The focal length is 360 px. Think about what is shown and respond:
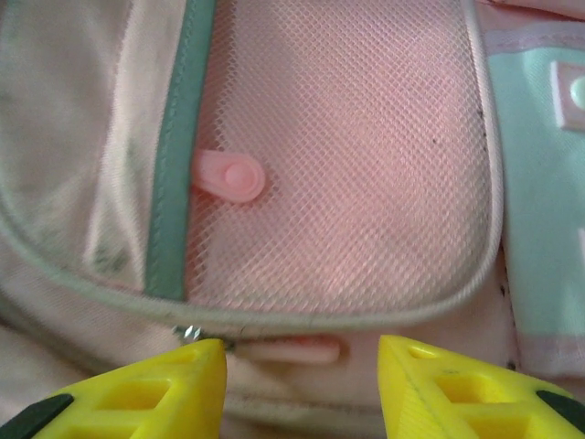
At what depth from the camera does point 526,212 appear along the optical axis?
4.39 inches

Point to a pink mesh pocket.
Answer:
(338, 165)

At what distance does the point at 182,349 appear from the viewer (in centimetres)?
8.2

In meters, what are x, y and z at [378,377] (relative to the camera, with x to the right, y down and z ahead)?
(0.022, 0.039, 0.092)

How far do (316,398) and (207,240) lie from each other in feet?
0.175

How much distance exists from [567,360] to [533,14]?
0.127 meters

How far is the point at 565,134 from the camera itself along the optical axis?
121 millimetres

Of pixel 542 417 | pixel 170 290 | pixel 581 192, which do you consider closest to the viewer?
pixel 542 417

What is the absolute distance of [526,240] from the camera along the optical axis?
110mm

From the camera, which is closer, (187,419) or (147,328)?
(187,419)

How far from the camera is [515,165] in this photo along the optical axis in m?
0.115

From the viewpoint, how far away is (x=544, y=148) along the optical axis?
119 millimetres

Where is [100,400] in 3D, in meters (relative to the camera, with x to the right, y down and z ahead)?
(-0.034, 0.032, 0.064)

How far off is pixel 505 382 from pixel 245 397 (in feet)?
0.212

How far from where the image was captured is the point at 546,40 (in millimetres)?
133

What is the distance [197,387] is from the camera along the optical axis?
0.071 m

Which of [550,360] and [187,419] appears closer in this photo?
[187,419]

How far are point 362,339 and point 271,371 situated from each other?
0.089ft
